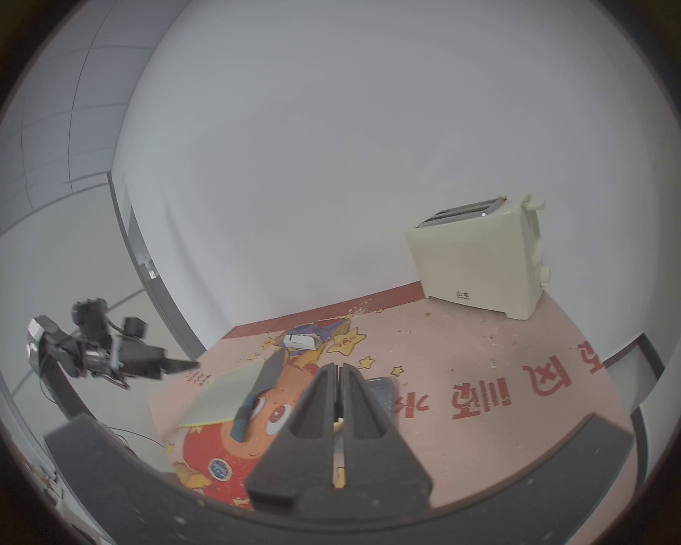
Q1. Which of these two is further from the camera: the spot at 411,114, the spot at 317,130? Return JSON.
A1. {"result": "spot at 317,130"}

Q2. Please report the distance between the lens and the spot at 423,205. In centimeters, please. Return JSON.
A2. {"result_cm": 40.2}

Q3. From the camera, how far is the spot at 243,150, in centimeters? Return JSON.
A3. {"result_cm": 46.9}

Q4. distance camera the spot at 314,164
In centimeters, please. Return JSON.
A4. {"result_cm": 43.6}

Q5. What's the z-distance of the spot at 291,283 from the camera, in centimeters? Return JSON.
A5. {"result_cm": 55.2}

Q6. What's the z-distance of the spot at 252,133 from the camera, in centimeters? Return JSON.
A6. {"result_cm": 44.6}

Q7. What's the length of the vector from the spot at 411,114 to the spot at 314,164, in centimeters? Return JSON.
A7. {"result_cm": 27.8}

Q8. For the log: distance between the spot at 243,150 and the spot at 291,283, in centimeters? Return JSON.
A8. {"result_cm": 45.1}

